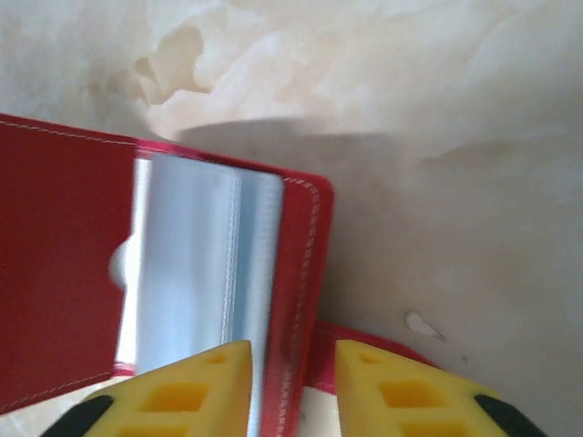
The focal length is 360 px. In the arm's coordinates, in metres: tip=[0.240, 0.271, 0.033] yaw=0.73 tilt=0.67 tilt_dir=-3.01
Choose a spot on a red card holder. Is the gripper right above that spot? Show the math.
Red card holder: pixel (67, 177)
Where the gripper would land: (308, 347)
Gap right in the picture ≈ -0.076 m
Gap up in the picture ≈ 0.048 m
Picture right, in the arm's axes = (cos(yaw), sin(yaw)) = (cos(0.73), sin(0.73)) = (0.745, 0.667)
Picture up, in the arm's axes = (-sin(yaw), cos(yaw)) = (-0.667, 0.745)
Move = gap right × picture right + gap up × picture up = -0.076 × (0.745, 0.667) + 0.048 × (-0.667, 0.745) = (-0.089, -0.015) m
Goal = tip + move = (0.240, 0.271) + (-0.089, -0.015) = (0.151, 0.256) m
Length of the move = √((-0.089)² + (-0.015)²) = 0.090 m
Lined up (within 0.02 m)? 0.090 ≥ 0.02, so no
